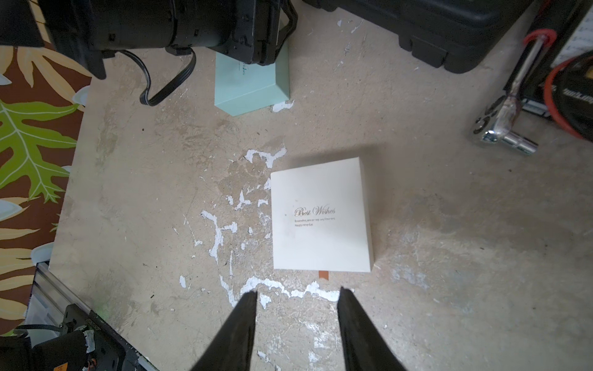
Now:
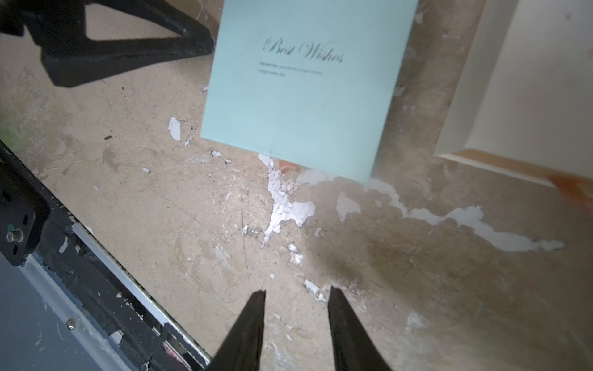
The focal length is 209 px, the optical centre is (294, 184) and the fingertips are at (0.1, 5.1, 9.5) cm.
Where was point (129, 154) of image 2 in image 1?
[163, 302]
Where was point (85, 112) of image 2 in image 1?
[140, 285]
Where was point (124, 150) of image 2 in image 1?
[160, 301]
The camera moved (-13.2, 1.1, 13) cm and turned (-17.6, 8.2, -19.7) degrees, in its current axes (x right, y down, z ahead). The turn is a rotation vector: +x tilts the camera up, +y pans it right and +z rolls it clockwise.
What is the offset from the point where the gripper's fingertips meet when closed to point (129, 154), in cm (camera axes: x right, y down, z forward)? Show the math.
Match in image 1: (163, 302)
Lens distortion: small, but non-square pixels can throw off triangulation
Depth by eye ≈ 17.8 cm
Right of the camera ≈ -14.1 cm
Down from the camera ≈ -2.4 cm
From the fingertips = (right, down, depth) - fingertips = (-14.1, -2.4, 17.8) - (0.1, 5.1, 9.5) = (-14.2, -7.5, 8.3) cm
Would closing now pinch that exact spot? no
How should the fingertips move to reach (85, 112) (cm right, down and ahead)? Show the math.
Match in image 1: (140, 285)
Lens distortion: small, but non-square pixels can throw off triangulation
Depth by eye ≈ 19.0 cm
Right of the camera ≈ -19.1 cm
Down from the camera ≈ -6.2 cm
From the fingertips = (right, down, depth) - fingertips = (-19.1, -6.2, 19.0) - (0.1, 5.1, 9.5) = (-19.2, -11.3, 9.5) cm
Would closing now pinch that exact spot? no
